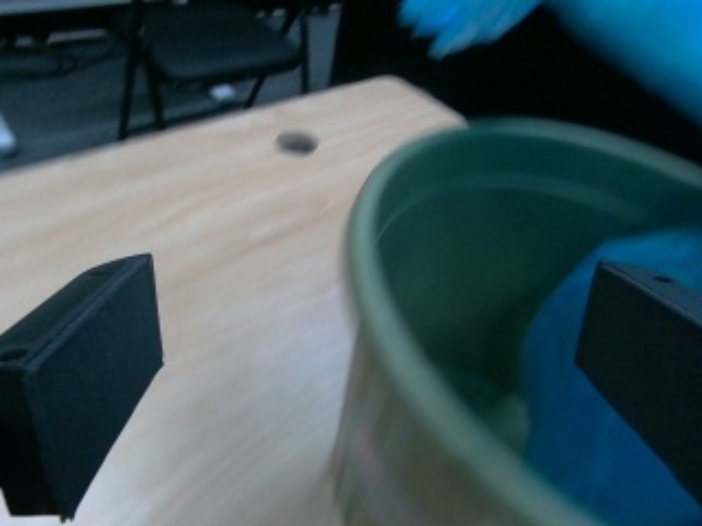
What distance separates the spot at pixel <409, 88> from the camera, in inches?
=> 28.0
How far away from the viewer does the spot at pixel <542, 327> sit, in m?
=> 0.248
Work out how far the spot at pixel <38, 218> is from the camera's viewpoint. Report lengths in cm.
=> 40.0
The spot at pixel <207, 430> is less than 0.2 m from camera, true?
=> no
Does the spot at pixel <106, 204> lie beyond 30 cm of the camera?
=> yes
